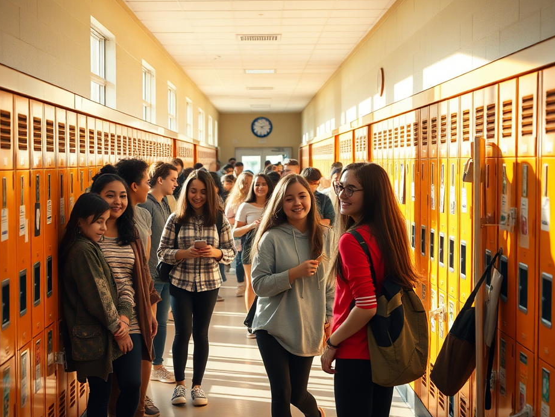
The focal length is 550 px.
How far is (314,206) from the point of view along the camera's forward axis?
108 inches

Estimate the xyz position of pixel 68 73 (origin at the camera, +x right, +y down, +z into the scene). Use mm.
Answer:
(-1499, -963, 3933)

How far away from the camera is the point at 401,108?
4160 mm

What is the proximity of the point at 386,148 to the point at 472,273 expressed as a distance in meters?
2.32

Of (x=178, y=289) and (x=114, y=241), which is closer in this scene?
(x=114, y=241)

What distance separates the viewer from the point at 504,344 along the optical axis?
2377 millimetres

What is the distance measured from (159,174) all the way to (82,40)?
1254mm

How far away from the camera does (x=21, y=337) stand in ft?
8.19

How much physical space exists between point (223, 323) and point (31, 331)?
3080 millimetres

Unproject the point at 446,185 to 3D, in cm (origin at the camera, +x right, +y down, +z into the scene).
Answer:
(96, -13, 316)

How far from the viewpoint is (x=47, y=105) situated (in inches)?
115

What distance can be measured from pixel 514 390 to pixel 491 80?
1334 mm

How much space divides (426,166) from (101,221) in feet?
6.66

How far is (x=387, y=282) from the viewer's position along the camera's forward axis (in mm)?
2077

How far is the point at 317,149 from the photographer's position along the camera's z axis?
1211 centimetres

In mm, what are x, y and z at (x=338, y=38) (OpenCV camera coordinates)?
(804, -2246, 7279)

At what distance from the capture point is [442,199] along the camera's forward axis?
3209 millimetres

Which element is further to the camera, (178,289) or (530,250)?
(178,289)

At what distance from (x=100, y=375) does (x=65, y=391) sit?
0.69 metres

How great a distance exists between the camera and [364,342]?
2092mm

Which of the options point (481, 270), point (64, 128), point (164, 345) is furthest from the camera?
point (164, 345)

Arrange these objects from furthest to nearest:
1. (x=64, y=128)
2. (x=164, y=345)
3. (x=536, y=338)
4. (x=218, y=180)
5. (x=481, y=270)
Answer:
(x=218, y=180) → (x=164, y=345) → (x=64, y=128) → (x=481, y=270) → (x=536, y=338)

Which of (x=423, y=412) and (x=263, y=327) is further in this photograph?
(x=423, y=412)
